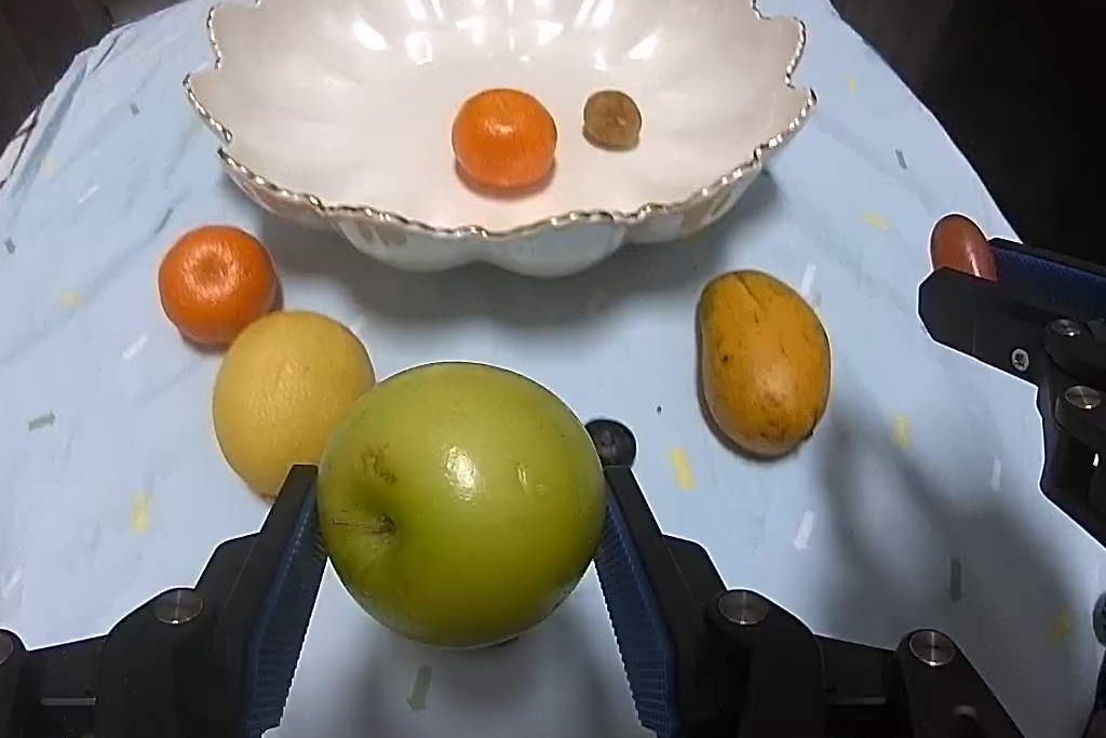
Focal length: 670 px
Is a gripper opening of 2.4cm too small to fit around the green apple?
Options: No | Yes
Yes

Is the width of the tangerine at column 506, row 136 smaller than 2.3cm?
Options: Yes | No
No

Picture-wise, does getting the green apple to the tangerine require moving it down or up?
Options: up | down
up

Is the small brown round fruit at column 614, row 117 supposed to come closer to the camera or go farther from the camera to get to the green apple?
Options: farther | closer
closer

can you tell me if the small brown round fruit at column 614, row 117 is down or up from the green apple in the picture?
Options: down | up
up

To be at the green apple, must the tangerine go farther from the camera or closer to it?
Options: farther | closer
closer

